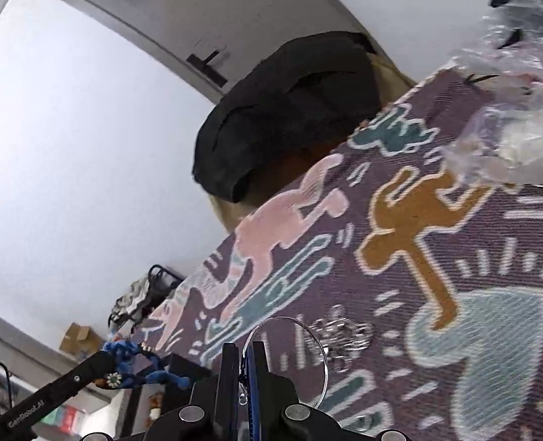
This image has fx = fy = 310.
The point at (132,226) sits 184.0 centimetres from the camera.
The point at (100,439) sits 5.4 centimetres from the camera.
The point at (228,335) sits 38.3 centimetres from the camera.
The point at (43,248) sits 179.7 centimetres from the camera.
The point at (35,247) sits 178.0 centimetres from the camera.
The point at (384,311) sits 24.1 centimetres from the camera.
